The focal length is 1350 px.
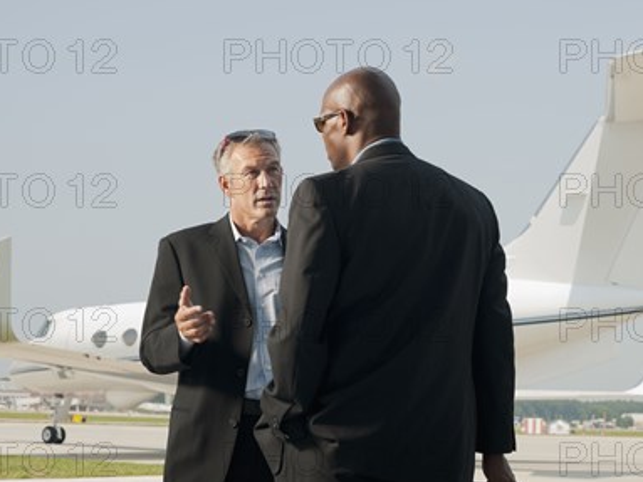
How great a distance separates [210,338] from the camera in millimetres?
4140

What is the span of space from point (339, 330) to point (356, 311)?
0.19ft

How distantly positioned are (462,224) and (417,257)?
0.17 m

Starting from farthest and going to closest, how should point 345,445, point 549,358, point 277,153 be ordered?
1. point 549,358
2. point 277,153
3. point 345,445

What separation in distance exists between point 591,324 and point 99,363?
9564mm

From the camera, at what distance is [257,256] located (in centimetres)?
431

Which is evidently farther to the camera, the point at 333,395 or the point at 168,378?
the point at 168,378

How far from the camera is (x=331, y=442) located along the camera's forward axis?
123 inches

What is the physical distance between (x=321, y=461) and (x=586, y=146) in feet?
67.8

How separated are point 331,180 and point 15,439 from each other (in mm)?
36039

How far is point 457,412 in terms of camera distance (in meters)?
3.28

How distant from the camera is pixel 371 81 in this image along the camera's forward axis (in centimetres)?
343

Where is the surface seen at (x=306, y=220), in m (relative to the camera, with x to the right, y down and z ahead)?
(-0.04, -0.05, 3.19)

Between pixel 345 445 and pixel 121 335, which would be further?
pixel 121 335

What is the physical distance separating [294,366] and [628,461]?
3082cm

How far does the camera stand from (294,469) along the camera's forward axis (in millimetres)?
3188

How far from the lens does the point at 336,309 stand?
3210 millimetres

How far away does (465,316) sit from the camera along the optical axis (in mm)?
3321

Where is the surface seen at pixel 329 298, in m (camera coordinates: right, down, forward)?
(0.02, 0.13, 3.17)

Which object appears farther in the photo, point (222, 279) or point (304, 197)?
point (222, 279)

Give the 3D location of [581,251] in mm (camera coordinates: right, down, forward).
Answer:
(4576, 178, 23617)

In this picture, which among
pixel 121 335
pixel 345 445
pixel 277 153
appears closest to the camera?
pixel 345 445

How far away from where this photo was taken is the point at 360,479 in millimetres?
3157
